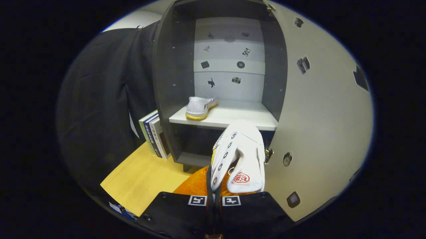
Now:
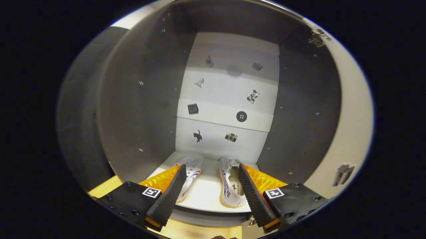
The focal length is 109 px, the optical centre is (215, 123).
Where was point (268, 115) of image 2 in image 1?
[261, 63]
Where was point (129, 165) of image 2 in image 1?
[168, 93]
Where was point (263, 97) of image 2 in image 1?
[254, 52]
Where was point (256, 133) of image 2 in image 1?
[255, 75]
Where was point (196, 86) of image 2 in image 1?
[205, 50]
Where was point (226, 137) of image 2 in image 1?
[232, 80]
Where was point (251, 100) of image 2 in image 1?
[245, 54]
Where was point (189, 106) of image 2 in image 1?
[202, 63]
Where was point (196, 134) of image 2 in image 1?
[210, 82]
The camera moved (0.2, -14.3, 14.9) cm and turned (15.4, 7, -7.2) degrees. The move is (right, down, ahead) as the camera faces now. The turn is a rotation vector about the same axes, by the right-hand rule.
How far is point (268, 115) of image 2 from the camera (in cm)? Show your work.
Match in image 1: (261, 63)
Lens distortion: too large to triangulate
Estimated depth ~ 35.2 cm
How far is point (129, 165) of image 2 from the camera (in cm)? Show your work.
Match in image 1: (168, 93)
Lens distortion: too large to triangulate
Estimated depth ~ 15.3 cm
